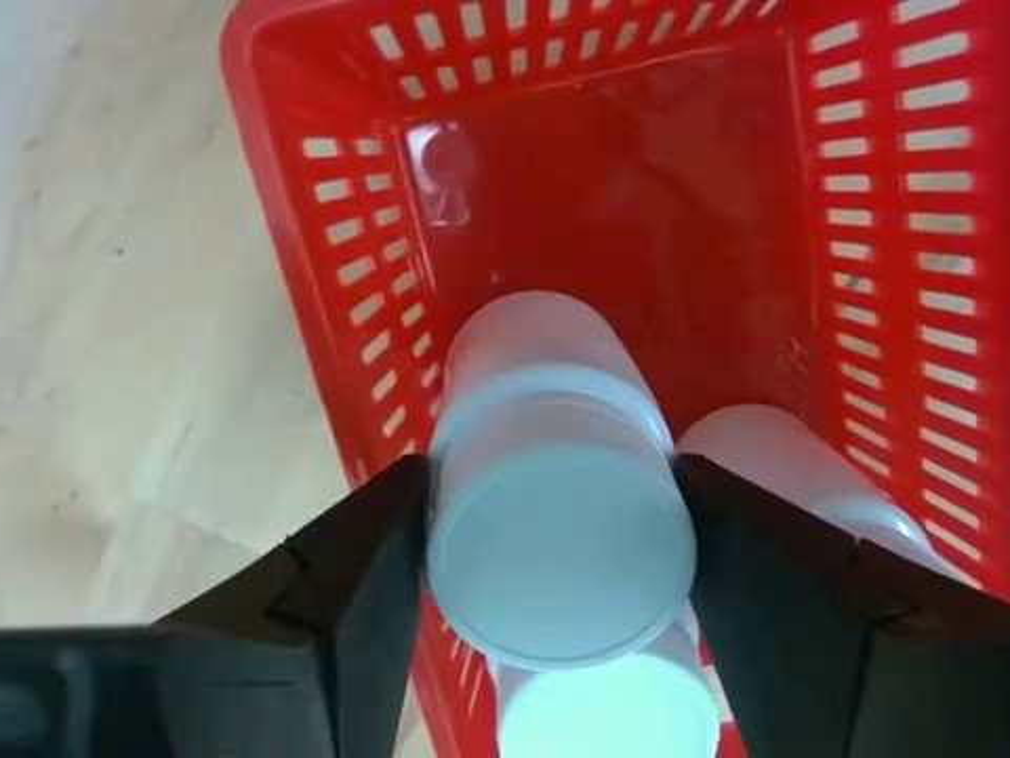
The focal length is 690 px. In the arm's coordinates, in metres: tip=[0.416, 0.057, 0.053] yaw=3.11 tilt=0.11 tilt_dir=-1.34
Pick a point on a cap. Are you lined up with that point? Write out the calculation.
Cap: at (461, 474)
Going straight down, the gripper lands at: (564, 494)
Gap right in the picture ≈ -0.014 m
Gap up in the picture ≈ 0.010 m
Picture right, in the arm's axes = (cos(yaw), sin(yaw)) = (cos(3.11), sin(3.11)) = (-1.000, 0.032)
Picture up, in the arm's axes = (-sin(yaw), cos(yaw)) = (-0.032, -1.000)
Move = gap right × picture right + gap up × picture up = -0.014 × (-1.000, 0.032) + 0.010 × (-0.032, -1.000) = (0.014, -0.010) m
Goal = tip + move = (0.416, 0.057) + (0.014, -0.010) = (0.430, 0.047) m
Length of the move = √(0.014² + (-0.010)²) = 0.017 m
Lined up (within 0.02 m)? 0.017 < 0.02, so yes
